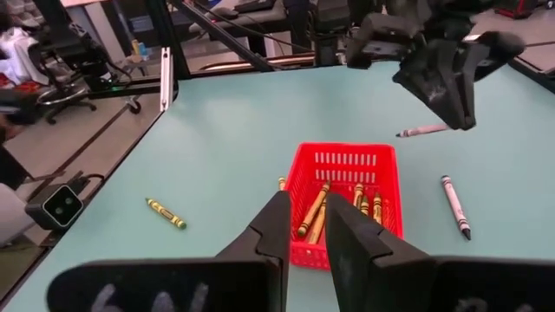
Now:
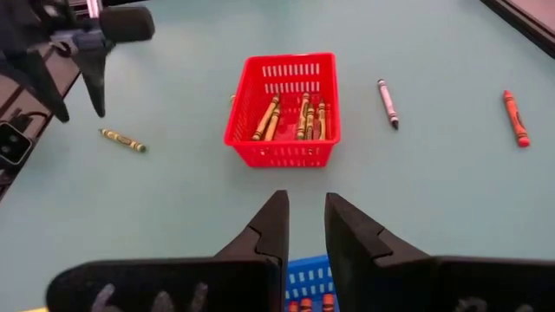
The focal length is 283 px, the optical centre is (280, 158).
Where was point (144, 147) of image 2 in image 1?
[185, 224]
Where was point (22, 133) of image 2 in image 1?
[78, 195]
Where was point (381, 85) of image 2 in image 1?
[446, 182]
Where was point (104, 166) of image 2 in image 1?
[142, 240]
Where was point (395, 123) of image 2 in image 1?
[467, 232]
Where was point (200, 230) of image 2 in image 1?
out of view
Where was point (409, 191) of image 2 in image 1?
out of view
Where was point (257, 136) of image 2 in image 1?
[303, 228]
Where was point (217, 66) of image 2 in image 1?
[268, 144]
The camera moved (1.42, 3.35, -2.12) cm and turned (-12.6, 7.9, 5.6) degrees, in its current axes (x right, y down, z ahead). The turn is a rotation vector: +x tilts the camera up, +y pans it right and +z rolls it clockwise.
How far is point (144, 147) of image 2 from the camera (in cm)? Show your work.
Same point in image 1: (185, 224)
Lens distortion: small
With the camera's turn undone = (185, 224) rotated by (12.6, -7.9, -5.6) degrees = (147, 174)
Shift in y = 174 - 147 = 27 px
Pixels from centre = 174 - 158 = 16 px
Depth = (focal length * move down - pixels from centre * move ahead) / shift = (283 * 3.35 - 16 * (-2.12)) / 27 = (948.05 - (-33.92)) / 27 = 981.97 / 27 = 36.4 cm
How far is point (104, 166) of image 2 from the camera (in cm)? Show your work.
Same point in image 1: (142, 240)
Lens distortion: small
With the camera's turn undone = (142, 240) rotated by (12.6, -7.9, -5.6) degrees = (104, 195)
Shift in y = 195 - 166 = 29 px
Pixels from centre = 195 - 158 = 37 px
Depth = (focal length * move down - pixels from centre * move ahead) / shift = (283 * 3.35 - 37 * (-2.12)) / 29 = (948.05 - (-78.44)) / 29 = 1026.49 / 29 = 35.4 cm
